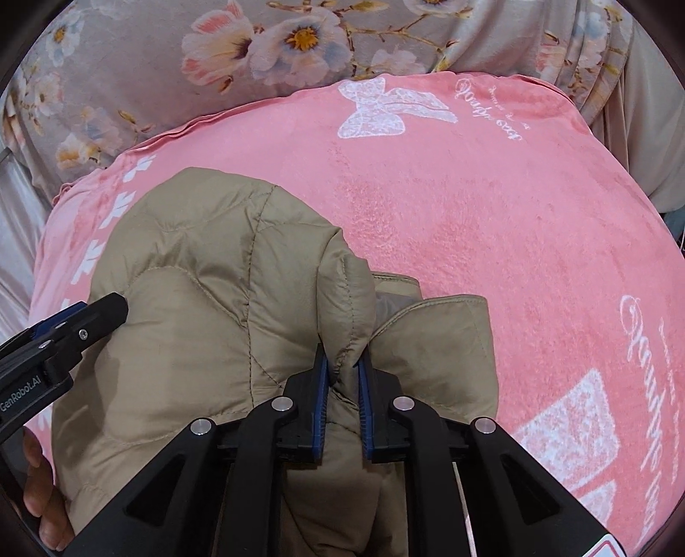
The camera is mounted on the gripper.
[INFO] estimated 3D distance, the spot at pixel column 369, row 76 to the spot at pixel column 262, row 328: 0.64 m
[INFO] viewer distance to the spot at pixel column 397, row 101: 0.41 m
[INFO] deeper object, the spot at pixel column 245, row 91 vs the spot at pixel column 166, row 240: The spot at pixel column 245, row 91
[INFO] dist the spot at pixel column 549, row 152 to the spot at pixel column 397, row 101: 0.29 m
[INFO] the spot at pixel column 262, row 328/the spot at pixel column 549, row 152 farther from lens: The spot at pixel column 549, row 152
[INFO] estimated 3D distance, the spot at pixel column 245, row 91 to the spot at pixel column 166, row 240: 0.55 m
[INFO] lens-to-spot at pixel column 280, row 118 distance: 0.43 m
